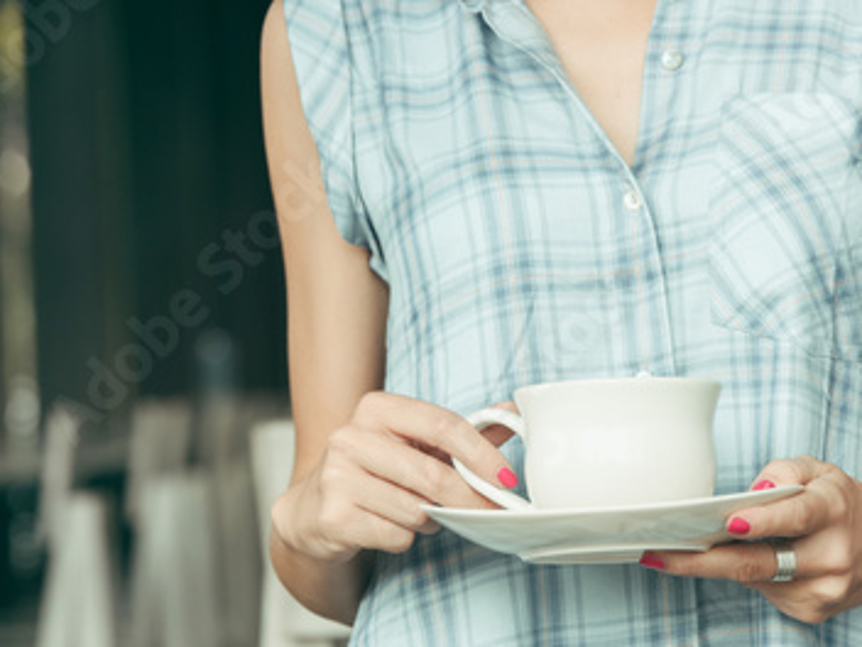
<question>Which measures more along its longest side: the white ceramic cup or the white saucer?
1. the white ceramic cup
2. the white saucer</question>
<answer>2</answer>
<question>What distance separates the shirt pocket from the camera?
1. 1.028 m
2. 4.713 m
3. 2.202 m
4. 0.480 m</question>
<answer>1</answer>
